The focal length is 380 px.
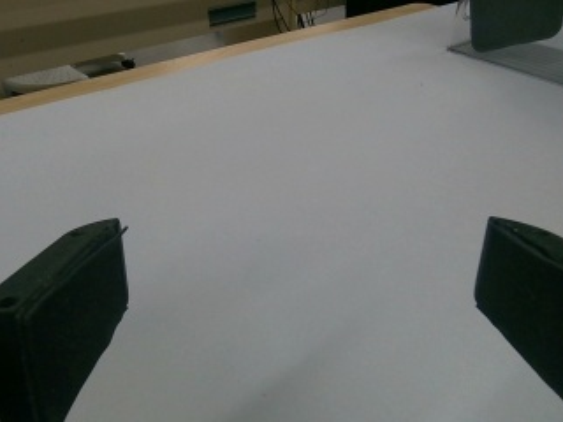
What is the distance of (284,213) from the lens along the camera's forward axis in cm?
22.6

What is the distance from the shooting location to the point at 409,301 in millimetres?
180

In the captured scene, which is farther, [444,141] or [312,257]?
[444,141]

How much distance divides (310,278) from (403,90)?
0.807 ft

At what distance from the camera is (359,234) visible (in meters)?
0.214

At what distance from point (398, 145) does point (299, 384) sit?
197 millimetres

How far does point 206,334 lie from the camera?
0.538ft

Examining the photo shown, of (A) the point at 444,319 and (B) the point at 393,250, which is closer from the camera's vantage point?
(A) the point at 444,319

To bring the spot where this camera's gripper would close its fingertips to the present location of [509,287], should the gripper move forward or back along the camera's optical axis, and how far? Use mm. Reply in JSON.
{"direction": "back", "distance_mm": 23}

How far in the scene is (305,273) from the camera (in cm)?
19.2

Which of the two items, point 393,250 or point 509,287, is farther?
point 393,250

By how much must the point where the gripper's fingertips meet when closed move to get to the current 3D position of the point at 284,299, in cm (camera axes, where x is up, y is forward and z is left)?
(-3.5, 6.6, 0.3)

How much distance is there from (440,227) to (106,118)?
0.272 metres

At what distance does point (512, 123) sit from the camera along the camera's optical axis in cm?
31.3

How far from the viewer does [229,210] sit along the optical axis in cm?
22.8

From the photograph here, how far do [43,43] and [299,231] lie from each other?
1.329 meters

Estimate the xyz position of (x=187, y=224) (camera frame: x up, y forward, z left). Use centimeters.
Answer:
(-0.8, 21.7, 5.5)

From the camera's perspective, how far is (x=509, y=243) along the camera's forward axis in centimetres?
8.9

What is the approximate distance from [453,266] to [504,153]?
12.8 cm

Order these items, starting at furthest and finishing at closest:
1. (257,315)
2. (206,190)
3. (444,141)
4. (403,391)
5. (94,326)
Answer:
(444,141) > (206,190) > (257,315) > (403,391) > (94,326)

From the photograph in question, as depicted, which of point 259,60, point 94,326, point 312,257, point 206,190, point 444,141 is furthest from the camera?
point 259,60

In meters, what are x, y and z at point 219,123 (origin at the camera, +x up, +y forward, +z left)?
(0.071, 0.310, 0.052)

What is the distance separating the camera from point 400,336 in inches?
6.55

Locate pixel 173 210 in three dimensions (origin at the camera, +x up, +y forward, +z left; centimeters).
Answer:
(0.1, 22.7, 6.6)

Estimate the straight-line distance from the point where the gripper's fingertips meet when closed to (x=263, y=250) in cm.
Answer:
9.3

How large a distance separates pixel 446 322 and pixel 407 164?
0.414ft

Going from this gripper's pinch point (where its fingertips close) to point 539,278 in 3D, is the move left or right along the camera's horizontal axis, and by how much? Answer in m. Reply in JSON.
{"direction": "right", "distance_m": 0.050}
